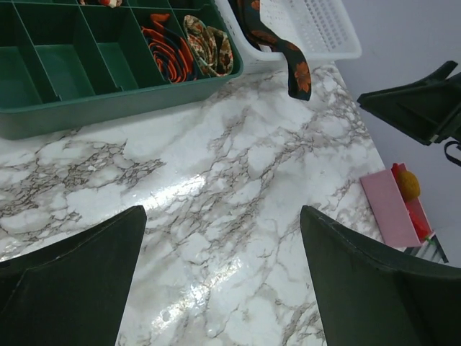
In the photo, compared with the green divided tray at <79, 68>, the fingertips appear lower.
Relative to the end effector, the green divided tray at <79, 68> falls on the left.
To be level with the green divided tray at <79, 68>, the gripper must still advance 0.244 metres.
